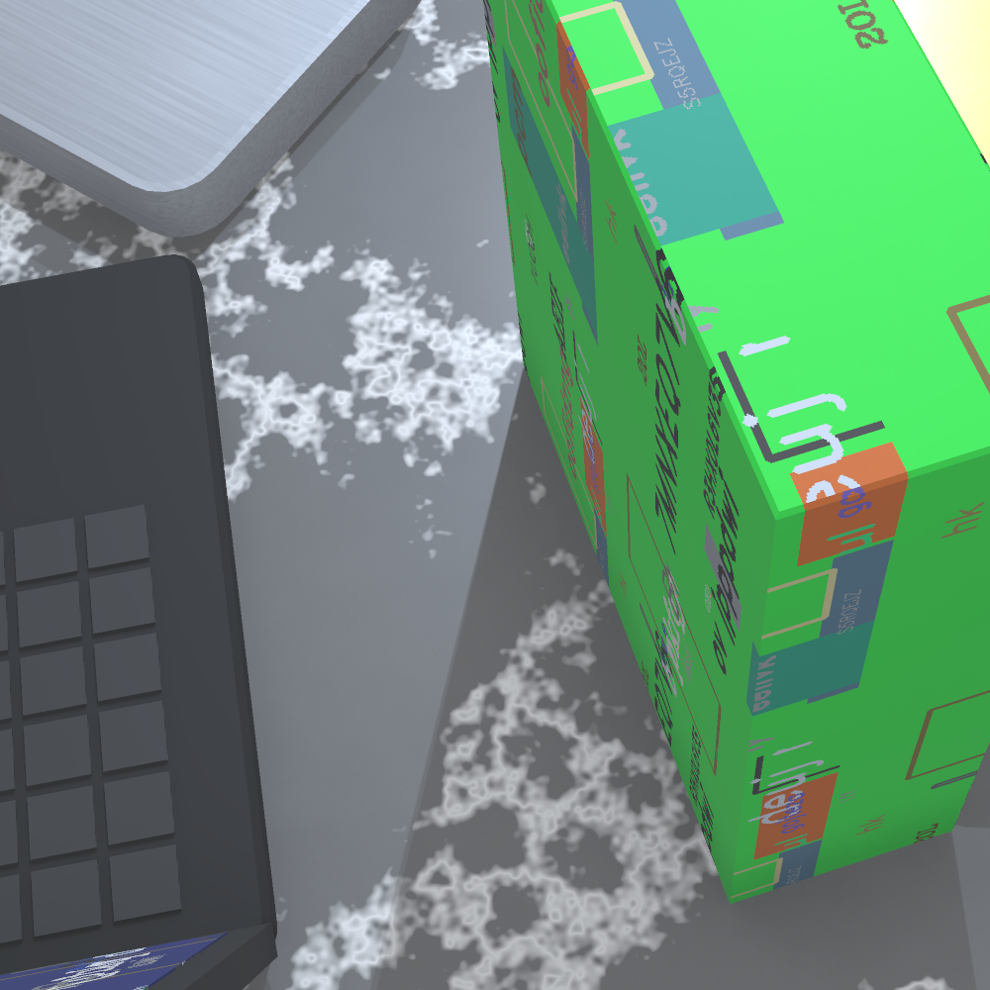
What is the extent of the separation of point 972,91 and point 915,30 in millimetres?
22

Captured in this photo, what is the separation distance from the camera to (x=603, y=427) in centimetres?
41.5

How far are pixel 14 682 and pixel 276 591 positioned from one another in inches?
2.78

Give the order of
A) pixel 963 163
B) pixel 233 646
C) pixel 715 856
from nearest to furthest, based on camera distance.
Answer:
pixel 963 163
pixel 715 856
pixel 233 646

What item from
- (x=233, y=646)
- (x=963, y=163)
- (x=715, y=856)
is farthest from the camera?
(x=233, y=646)

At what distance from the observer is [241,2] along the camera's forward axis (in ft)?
1.953

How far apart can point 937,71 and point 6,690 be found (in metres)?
0.270

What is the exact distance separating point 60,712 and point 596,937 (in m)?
0.144

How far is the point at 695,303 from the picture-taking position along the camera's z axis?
29.7 cm

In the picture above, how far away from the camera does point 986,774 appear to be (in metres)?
0.457

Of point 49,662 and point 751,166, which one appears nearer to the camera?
point 751,166

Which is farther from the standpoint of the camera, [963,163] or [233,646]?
[233,646]

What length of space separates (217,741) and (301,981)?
6.2 cm

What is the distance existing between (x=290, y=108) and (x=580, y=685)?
0.658 feet

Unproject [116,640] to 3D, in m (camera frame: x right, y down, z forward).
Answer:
(-0.096, 0.037, 0.477)

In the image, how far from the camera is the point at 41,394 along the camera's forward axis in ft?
1.696

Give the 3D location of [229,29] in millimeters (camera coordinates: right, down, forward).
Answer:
(-84, -146, 590)

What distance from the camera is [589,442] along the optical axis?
0.443 metres

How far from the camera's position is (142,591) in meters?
0.484

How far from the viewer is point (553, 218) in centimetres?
39.5

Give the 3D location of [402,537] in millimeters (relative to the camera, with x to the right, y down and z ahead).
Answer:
(-25, 11, 501)

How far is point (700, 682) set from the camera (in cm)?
39.0

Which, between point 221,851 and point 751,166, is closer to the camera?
point 751,166
